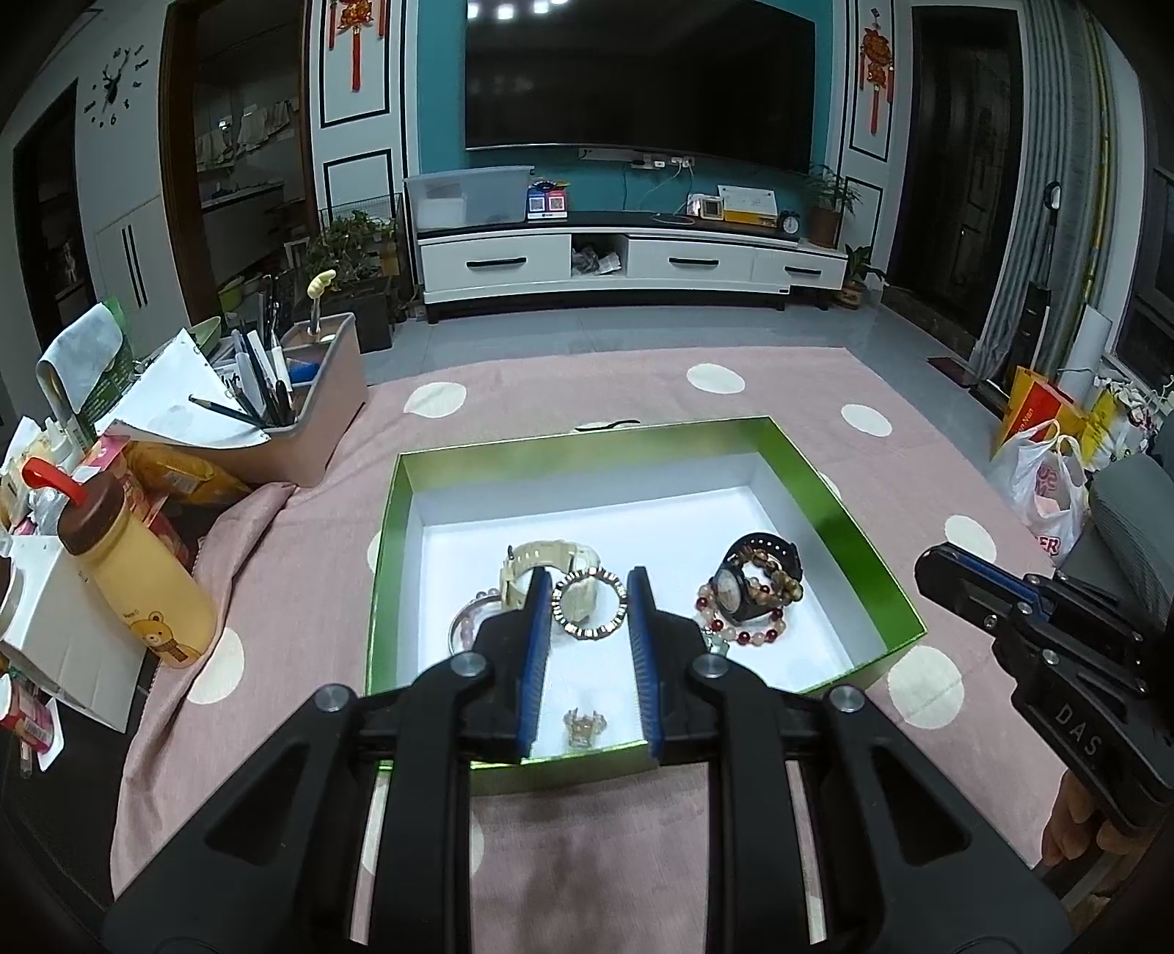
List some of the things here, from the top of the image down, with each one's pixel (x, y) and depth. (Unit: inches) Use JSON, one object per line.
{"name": "clear plastic bin", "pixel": [469, 197], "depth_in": 58.1}
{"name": "white TV cabinet", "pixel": [672, 256], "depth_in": 68.9}
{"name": "green box", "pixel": [669, 500], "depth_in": 14.0}
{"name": "black wristwatch", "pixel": [739, 599], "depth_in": 10.1}
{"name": "silver bangle", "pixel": [462, 632], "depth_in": 10.1}

